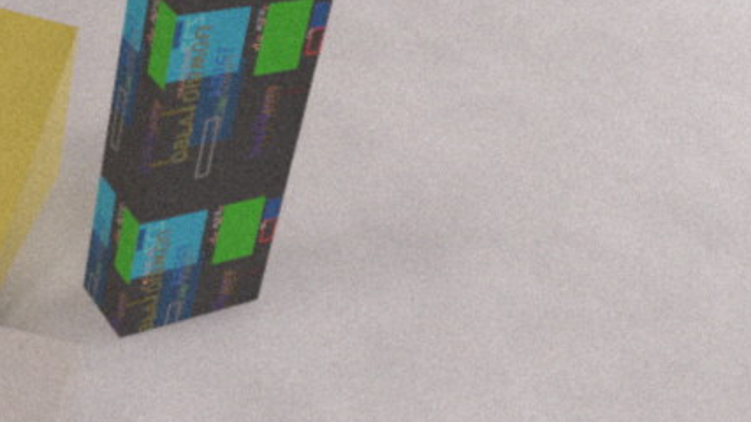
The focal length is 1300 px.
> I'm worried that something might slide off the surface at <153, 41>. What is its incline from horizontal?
around 90°
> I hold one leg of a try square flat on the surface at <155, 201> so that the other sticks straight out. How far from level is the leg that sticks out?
around 0°
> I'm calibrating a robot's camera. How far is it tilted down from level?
around 35°
